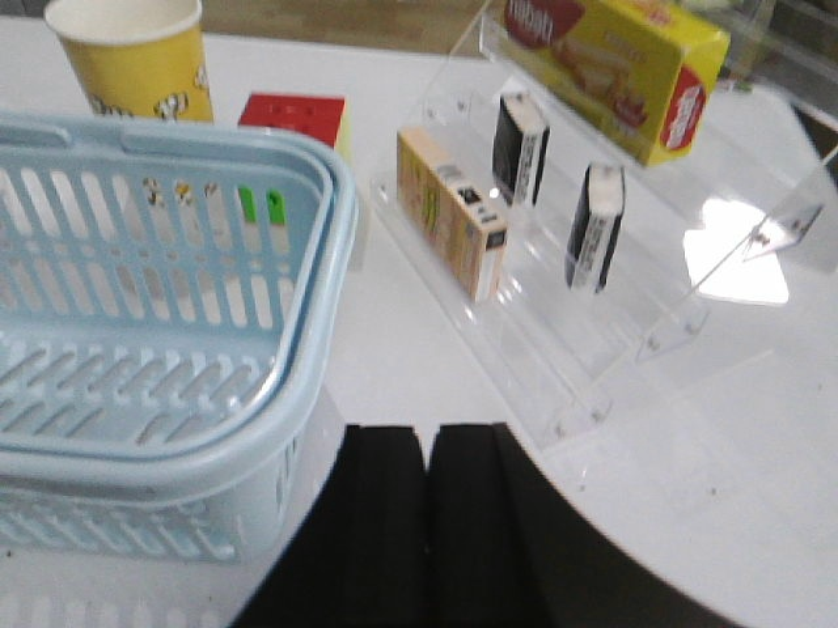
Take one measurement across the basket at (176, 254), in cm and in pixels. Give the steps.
Actual size: about 24.7 cm
Edge pixels: (155, 556), (181, 124)
Size in pixels = sqrt((181 - 155)^2 + (556 - 124)^2) = 433 px
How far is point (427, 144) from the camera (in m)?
0.553
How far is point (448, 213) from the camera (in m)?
0.522
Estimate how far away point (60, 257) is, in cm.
44.4
